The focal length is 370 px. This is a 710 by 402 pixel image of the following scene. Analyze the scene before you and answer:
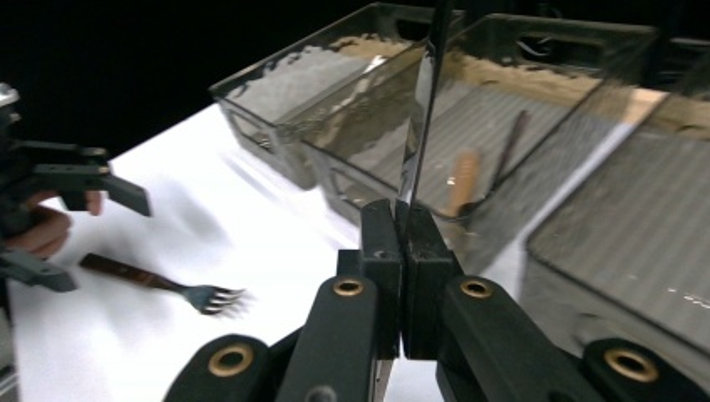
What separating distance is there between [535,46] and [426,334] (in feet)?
1.29

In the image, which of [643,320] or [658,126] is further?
[658,126]

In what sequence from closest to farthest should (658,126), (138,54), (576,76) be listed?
(658,126) < (576,76) < (138,54)

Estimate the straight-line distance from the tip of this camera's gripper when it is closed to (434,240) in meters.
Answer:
0.03

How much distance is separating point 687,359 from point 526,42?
1.115 ft

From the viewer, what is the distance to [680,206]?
25.4cm

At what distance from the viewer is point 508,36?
38.0cm

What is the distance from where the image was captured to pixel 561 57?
36.8 cm

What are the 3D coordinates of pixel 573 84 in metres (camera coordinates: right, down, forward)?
(0.217, -0.116, 0.358)

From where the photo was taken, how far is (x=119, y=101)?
1.872 ft

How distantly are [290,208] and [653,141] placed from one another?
29.5cm

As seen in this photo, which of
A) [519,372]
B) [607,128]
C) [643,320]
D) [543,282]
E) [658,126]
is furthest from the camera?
[607,128]

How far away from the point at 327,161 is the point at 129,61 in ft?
1.59

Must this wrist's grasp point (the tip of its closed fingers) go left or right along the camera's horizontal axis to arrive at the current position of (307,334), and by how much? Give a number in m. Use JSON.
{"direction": "left", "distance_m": 0.016}

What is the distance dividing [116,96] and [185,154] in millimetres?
209

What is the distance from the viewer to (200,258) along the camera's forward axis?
32.8 cm

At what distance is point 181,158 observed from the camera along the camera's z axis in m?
0.47

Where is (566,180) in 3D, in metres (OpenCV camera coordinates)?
(0.171, -0.017, 0.293)

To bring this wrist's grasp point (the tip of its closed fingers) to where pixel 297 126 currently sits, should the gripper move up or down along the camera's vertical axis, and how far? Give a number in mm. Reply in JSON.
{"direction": "up", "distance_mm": 72}

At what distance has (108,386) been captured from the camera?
258mm

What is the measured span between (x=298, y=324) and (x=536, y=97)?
1.081 ft

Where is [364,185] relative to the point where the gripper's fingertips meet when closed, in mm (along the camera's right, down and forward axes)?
(-2, -18, 136)

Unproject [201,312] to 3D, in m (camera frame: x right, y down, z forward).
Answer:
(-0.120, 0.087, 0.284)

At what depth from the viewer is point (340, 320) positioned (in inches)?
2.38

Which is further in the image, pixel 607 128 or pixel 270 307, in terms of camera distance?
pixel 607 128

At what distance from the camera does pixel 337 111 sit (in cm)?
30.6

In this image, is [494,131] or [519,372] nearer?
[519,372]
